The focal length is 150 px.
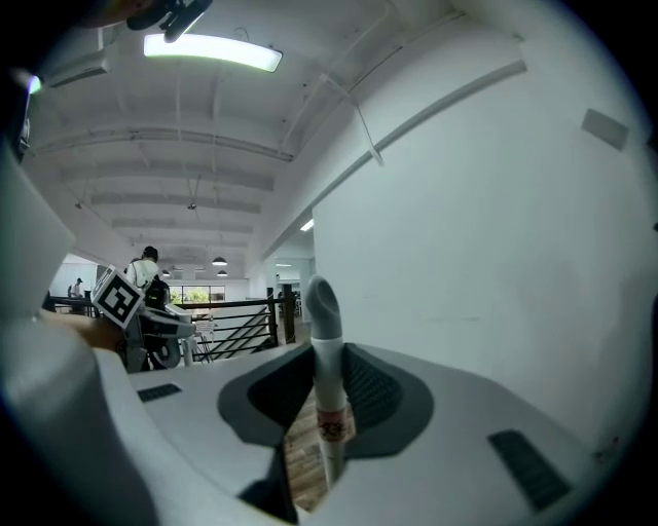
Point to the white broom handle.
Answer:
(321, 309)

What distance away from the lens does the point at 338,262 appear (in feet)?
4.646

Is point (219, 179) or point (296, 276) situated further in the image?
point (296, 276)

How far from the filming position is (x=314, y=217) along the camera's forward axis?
182.2 cm

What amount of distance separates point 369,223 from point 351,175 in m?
0.552

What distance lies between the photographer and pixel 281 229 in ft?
8.750

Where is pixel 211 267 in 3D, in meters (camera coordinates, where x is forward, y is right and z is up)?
(5.865, -5.180, -0.187)

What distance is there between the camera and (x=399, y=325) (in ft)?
2.954

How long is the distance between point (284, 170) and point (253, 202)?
1972 millimetres

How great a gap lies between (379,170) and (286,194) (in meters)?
1.952

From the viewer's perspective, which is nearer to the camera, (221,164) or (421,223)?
(421,223)

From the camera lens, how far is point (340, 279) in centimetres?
138.5

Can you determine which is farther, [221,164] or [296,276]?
[296,276]

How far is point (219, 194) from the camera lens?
343.8cm

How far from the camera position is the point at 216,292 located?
20.067ft

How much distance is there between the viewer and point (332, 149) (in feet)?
4.781

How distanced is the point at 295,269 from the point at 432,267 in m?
5.299

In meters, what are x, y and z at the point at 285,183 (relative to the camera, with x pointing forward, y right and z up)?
(2.653, -0.821, 1.494)
